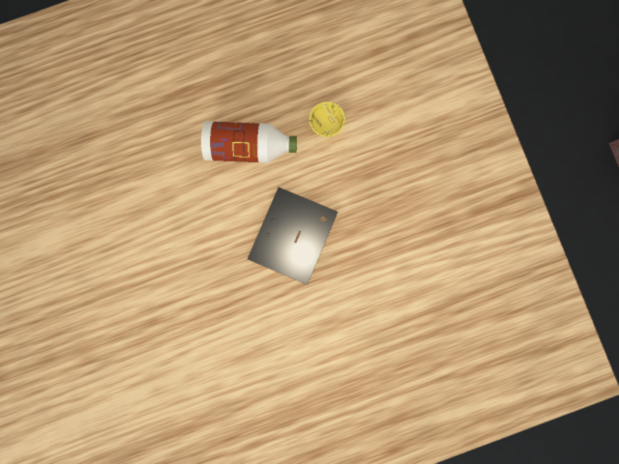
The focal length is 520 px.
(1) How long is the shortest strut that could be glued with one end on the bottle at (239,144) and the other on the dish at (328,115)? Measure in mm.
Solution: 36 millimetres
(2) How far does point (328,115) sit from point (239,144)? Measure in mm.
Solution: 181 millimetres
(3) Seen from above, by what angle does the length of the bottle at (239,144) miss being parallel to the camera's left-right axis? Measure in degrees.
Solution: 2°
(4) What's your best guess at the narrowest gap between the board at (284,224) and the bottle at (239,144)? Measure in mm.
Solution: 47 millimetres
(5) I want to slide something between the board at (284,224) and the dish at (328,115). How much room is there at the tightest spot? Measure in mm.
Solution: 116 millimetres
